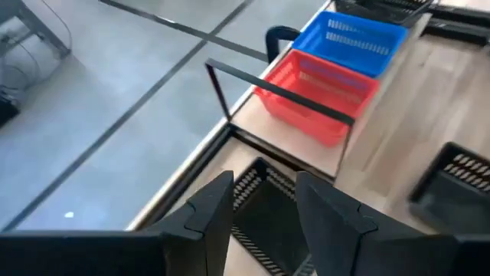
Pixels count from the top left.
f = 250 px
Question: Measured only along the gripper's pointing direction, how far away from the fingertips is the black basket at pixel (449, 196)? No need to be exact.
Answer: approximately 0.21 m

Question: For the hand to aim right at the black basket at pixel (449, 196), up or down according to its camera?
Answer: down

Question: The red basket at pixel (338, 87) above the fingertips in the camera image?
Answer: yes

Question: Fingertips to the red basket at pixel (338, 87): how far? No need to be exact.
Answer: approximately 0.35 m

